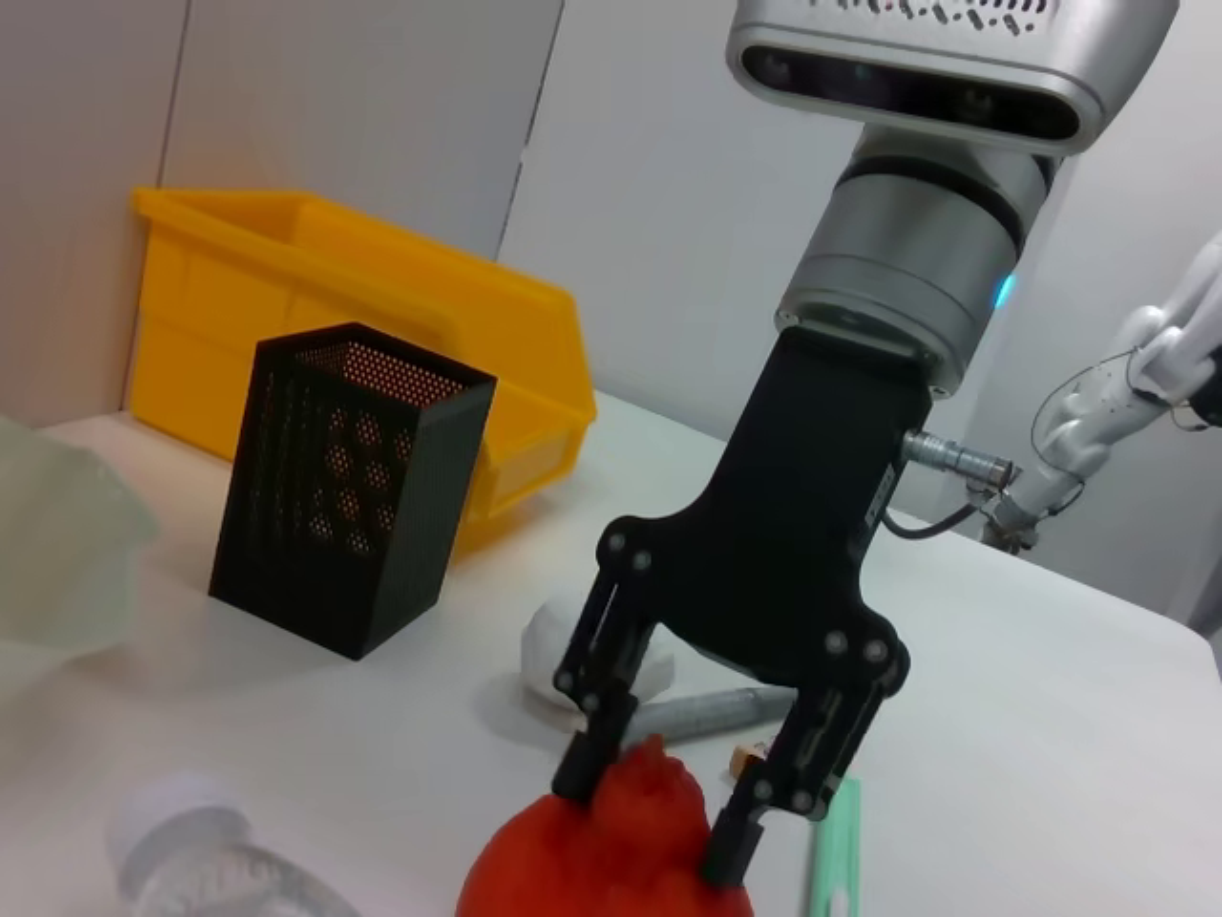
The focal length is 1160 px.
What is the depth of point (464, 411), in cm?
47.1
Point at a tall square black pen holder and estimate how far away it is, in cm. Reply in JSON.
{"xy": [350, 488], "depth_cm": 44.9}
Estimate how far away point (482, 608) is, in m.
0.543
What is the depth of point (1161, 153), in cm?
225.5
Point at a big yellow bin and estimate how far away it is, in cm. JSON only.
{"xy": [210, 306], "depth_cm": 58.4}
